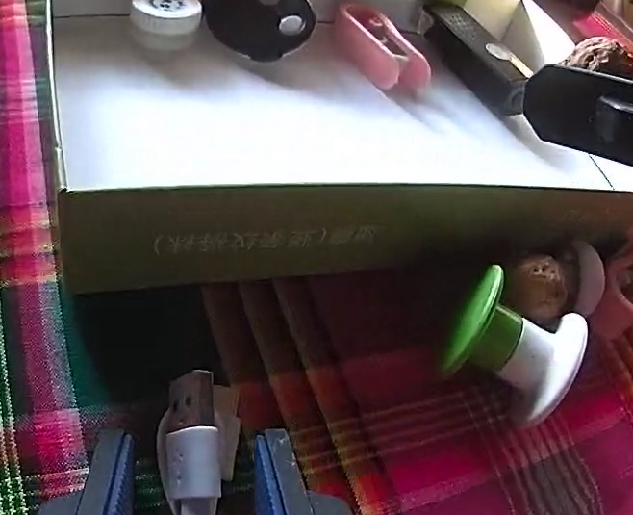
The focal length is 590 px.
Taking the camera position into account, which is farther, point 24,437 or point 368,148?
point 368,148

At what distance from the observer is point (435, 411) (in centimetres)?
15.3

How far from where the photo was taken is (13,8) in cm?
21.7

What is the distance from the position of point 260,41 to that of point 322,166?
0.204 ft

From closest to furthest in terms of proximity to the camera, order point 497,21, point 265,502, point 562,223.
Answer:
point 265,502, point 562,223, point 497,21

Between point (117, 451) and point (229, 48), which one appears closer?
point (117, 451)

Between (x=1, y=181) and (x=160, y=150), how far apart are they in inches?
2.00

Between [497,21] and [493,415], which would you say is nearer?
[493,415]

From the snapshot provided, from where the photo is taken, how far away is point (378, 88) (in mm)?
242

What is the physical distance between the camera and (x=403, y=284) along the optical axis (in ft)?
0.583

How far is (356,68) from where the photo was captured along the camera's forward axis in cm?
24.7

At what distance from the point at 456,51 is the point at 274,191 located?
0.568 feet

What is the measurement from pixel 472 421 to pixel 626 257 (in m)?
0.097

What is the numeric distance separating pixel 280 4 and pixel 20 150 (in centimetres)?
12.0

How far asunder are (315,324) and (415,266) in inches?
1.57

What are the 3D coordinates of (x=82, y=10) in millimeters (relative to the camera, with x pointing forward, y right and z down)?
(218, -92, -105)

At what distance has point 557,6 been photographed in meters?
0.375

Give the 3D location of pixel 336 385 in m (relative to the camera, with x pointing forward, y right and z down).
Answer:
(0.149, 0.006, 0.032)

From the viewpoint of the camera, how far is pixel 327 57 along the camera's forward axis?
24.7 centimetres

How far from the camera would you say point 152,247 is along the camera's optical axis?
0.134 m

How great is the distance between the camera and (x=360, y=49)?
0.790 ft

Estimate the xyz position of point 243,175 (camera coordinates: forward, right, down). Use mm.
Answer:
(185, -22, -26)

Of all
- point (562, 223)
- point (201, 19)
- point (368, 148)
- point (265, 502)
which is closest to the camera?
point (265, 502)
